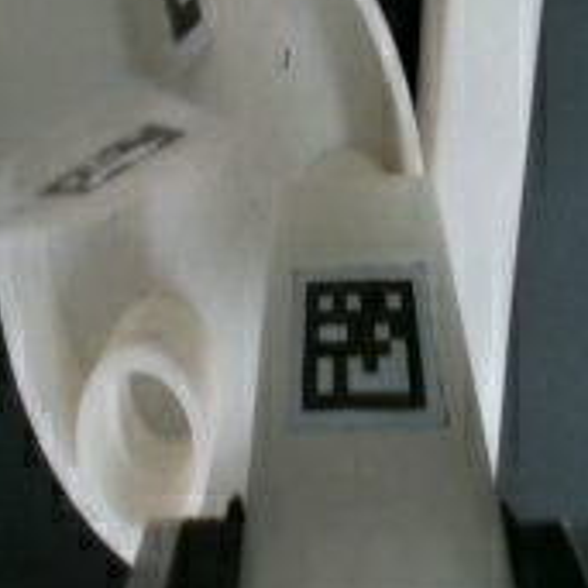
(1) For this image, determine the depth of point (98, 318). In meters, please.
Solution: around 0.156 m
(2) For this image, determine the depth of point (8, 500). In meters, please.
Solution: around 0.180 m
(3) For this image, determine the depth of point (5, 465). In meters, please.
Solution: around 0.178 m
